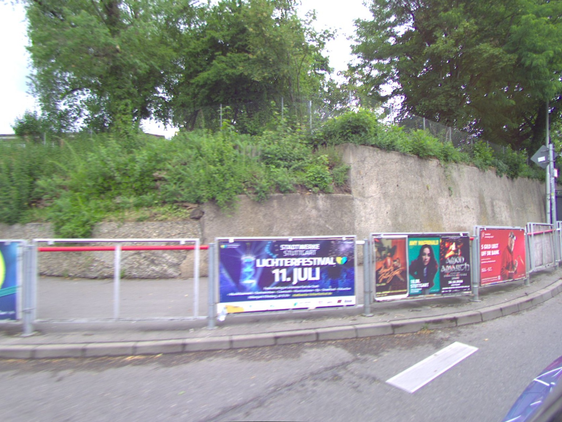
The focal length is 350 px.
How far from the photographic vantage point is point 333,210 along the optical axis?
9085 mm

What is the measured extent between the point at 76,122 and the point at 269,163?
11.4m

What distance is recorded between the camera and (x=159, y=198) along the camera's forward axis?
817 centimetres

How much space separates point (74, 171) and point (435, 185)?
12.1 m

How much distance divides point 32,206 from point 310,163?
7262mm

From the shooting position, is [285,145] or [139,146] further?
[139,146]

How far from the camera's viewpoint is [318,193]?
29.1ft

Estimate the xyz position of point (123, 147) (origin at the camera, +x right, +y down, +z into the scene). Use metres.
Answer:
(-4.08, -1.57, 8.85)

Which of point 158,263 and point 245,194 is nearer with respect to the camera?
point 158,263

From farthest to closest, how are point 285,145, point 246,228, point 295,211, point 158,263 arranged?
point 285,145
point 295,211
point 246,228
point 158,263

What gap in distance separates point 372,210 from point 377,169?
132 cm

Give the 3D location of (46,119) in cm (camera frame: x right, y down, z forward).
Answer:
(-1094, -412, 1573)

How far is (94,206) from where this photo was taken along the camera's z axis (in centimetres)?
772

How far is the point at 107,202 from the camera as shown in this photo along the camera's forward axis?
8.16 metres

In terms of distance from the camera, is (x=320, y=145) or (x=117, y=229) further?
(x=320, y=145)

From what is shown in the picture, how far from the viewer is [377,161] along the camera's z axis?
10820 mm

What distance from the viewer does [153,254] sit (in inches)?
292

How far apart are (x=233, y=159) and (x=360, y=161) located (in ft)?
13.1

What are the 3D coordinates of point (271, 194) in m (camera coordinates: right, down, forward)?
(-0.22, -0.37, 8.21)

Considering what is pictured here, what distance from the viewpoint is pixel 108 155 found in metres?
8.45

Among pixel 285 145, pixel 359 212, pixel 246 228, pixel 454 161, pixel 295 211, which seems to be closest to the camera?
pixel 246 228

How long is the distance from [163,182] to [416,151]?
895 centimetres

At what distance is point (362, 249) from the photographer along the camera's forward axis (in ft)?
15.5
